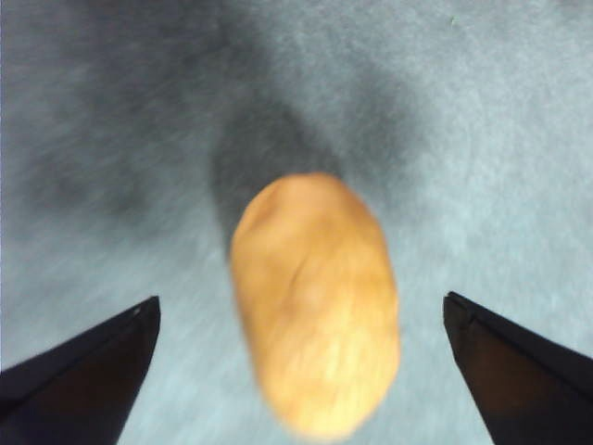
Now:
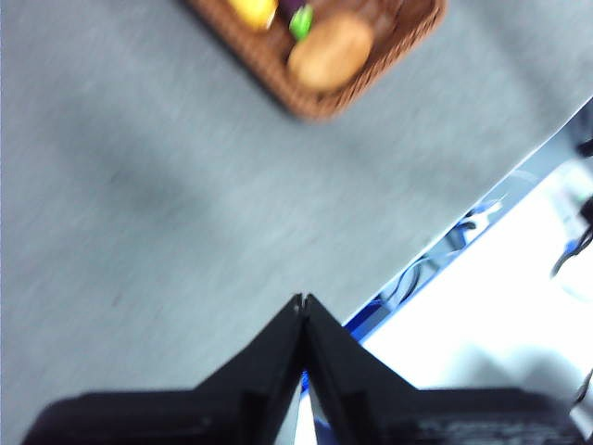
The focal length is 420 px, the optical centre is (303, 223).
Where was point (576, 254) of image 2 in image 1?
out of view
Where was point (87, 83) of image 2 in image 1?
out of view
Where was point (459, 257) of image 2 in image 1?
out of view
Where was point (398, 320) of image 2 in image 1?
out of view
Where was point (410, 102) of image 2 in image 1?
out of view
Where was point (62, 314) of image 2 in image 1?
out of view
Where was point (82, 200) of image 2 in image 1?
out of view
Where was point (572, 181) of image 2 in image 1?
out of view
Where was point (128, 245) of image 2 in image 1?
out of view
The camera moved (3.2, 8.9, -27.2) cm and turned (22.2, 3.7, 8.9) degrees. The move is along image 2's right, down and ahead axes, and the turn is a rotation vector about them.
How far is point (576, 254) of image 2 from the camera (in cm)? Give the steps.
In image 1: out of view, so can't triangulate
Estimated depth ≈ 50.0 cm
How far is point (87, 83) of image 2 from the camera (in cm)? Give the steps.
In image 1: out of view, so can't triangulate
Estimated depth ≈ 43.9 cm
